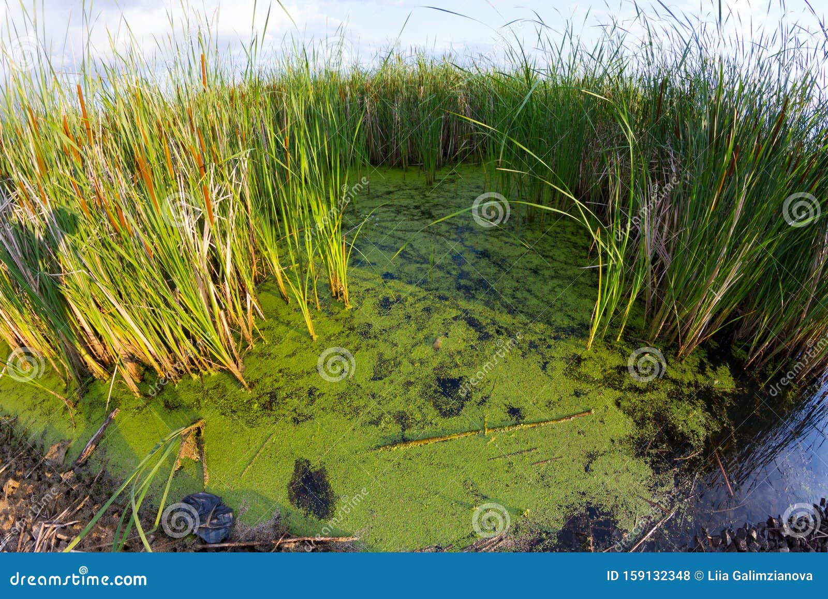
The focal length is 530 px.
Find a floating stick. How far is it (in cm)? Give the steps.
Position in the image: (478, 431)
Opposite edges: (376, 447), (590, 414)
Span in the image = sqrt((590 - 376)^2 + (447 - 414)^2) = 217 px
True span: about 78.4 cm
Distance from the camera = focal length * true span / span in the image = 530 * 78.4 / 217 = 191.5 cm
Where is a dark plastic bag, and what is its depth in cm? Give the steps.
Position in the image: (210, 516)
Opposite edges: (197, 493), (223, 539)
Span in the image = sqrt((223 - 197)^2 + (539 - 493)^2) = 53 px
True span: about 17.3 cm
Distance from the camera = focal length * true span / span in the image = 530 * 17.3 / 53 = 173.0 cm
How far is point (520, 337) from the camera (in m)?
2.402
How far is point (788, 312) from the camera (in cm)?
211.8
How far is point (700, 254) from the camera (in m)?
2.080
